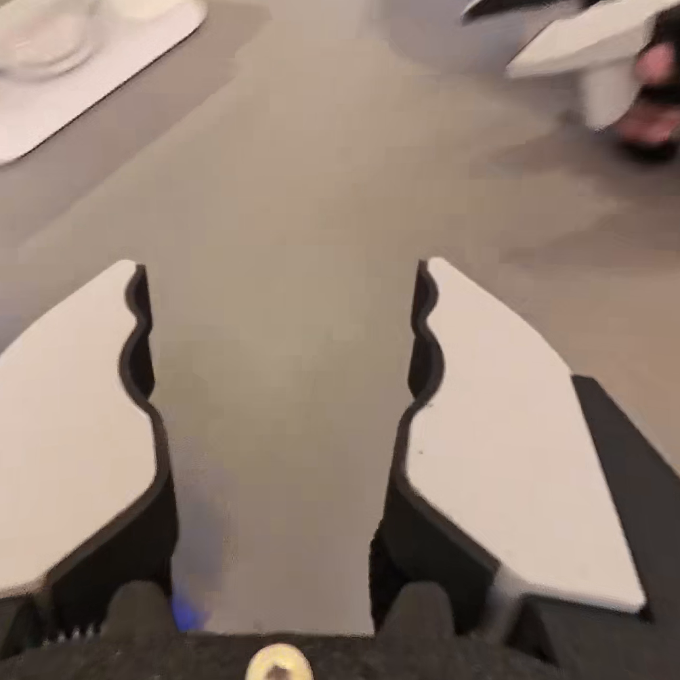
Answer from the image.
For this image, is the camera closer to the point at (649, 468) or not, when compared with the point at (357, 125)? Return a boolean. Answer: True
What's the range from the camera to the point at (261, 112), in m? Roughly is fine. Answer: 0.39 metres
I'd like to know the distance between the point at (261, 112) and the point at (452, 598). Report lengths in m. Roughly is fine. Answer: 0.38 metres
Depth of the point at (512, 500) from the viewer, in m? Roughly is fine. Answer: 0.07 metres
